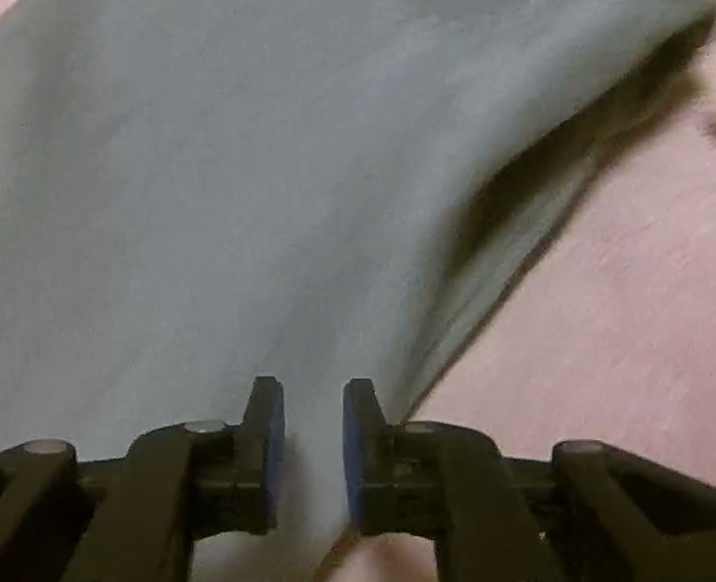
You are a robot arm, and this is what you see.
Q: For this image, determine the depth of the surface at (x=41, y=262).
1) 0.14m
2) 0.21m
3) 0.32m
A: 2
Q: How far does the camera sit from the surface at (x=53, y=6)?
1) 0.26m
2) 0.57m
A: 1
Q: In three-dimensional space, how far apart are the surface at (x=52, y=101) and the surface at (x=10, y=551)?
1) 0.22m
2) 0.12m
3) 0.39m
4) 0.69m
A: 1
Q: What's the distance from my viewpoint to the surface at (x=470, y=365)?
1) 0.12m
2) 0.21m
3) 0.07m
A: 2
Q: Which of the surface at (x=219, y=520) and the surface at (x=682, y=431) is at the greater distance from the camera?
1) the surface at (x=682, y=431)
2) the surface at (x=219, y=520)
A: 1
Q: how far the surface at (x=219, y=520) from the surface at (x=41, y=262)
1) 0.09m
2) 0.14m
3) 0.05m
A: 2
